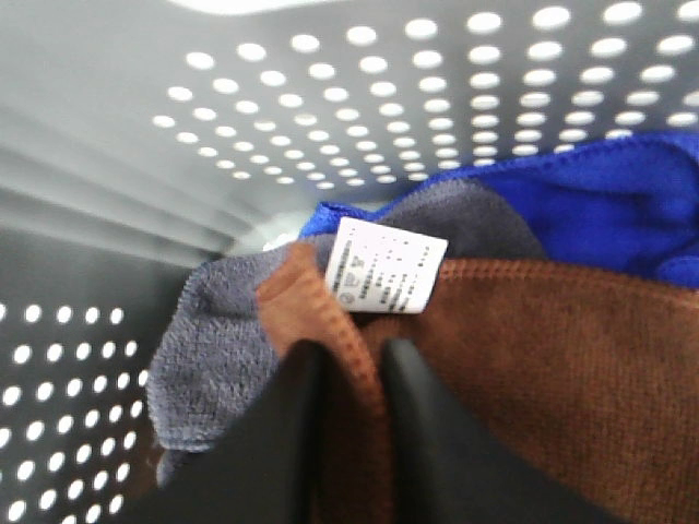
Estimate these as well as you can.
[request] Identify whichever of the grey cloth located at [213, 348] and the small white tag located at [386, 265] lies farther from the camera.
[reply] It would be the grey cloth.
[request] What is the distance between the camera and the brown towel located at [525, 372]? (Unit: inches)
[reply] Maybe 4.7 in.
[request] How much is the distance from the grey cloth located at [213, 348] to the blue cloth located at [613, 207]? (Unit: inches)
[reply] Close to 4.7 in.
[request] Which of these two is further from the camera: the spot at [57, 203], the spot at [130, 84]?
[reply] The more distant is the spot at [57, 203].
[request] which one closer to camera, the spot at [228, 442] or the blue cloth located at [613, 207]?
[reply] The spot at [228, 442], I think.
